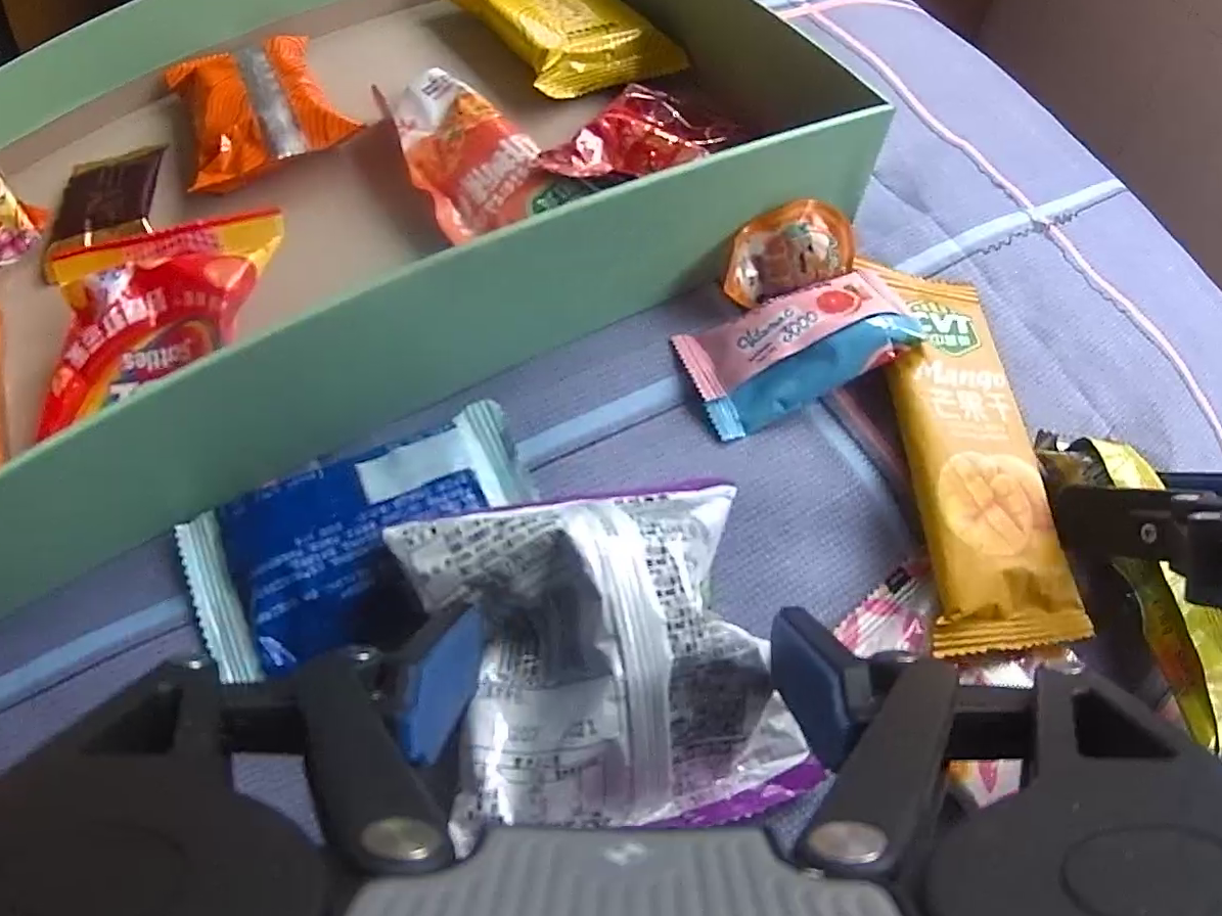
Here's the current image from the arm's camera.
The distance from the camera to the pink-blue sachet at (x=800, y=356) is 21.8 cm.
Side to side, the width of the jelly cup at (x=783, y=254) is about 2.6 cm.
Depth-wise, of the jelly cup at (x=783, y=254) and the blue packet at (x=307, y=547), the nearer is the blue packet.
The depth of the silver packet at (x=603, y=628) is 14.1 cm.
